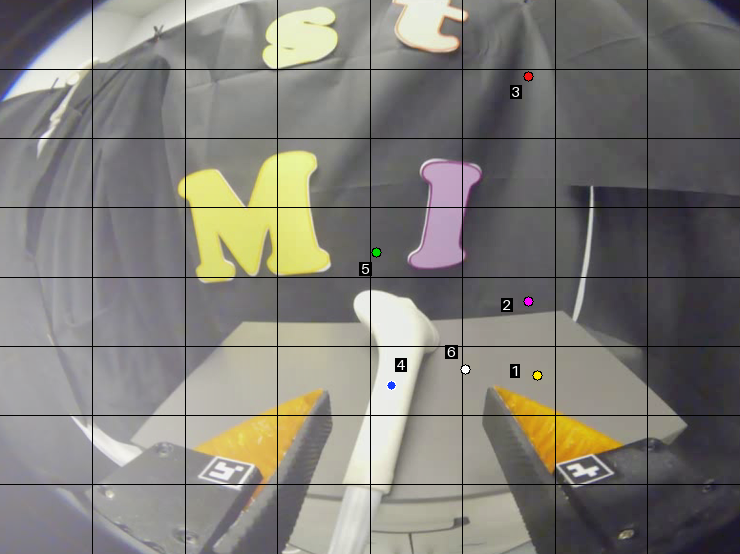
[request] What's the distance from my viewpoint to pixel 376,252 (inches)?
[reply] 29.1in
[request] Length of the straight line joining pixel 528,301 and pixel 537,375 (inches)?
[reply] 20.7in
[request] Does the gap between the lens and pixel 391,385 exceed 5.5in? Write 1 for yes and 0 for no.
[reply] 1
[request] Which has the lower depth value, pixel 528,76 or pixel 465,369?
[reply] Pixel 465,369
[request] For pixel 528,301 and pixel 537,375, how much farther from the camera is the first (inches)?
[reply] 18.2in
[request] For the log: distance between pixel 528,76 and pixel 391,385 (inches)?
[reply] 32.5in
